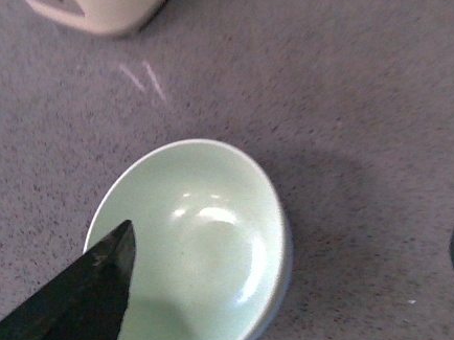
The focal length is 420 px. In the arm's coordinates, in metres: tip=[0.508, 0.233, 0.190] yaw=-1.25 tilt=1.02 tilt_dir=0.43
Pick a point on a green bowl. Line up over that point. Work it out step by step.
Green bowl: at (200, 202)
Going straight down, the gripper lands at: (307, 310)
Gap right in the picture ≈ -0.072 m
Gap up in the picture ≈ 0.070 m
Picture right, in the arm's axes = (cos(yaw), sin(yaw)) = (cos(-1.25), sin(-1.25)) = (0.315, -0.949)
Picture up, in the arm's axes = (-sin(yaw), cos(yaw)) = (0.949, 0.315)
Move = gap right × picture right + gap up × picture up = -0.072 × (0.315, -0.949) + 0.070 × (0.949, 0.315) = (0.044, 0.090) m
New position = tip + move = (0.508, 0.233) + (0.044, 0.090) = (0.552, 0.323) m
Distance to move = √(0.044² + 0.090²) = 0.100 m
Lined up to begin with (within 0.02 m)? 0.100 ≥ 0.02, so no
